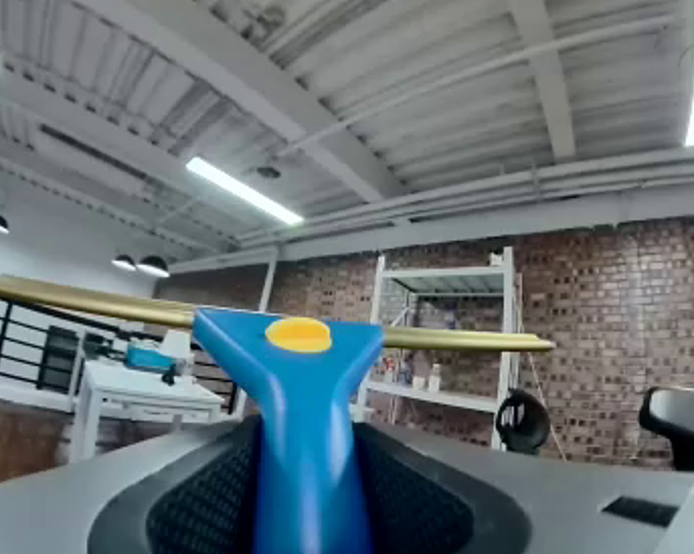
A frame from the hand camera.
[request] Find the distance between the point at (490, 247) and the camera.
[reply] 269cm.
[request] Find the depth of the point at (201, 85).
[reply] 202cm.
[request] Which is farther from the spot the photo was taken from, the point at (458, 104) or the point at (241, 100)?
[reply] The point at (458, 104).
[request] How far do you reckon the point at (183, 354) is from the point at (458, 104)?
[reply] 271cm.
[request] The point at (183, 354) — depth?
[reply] 192cm.
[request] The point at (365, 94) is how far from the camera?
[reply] 209cm.
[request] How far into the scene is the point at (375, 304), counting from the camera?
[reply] 239cm.
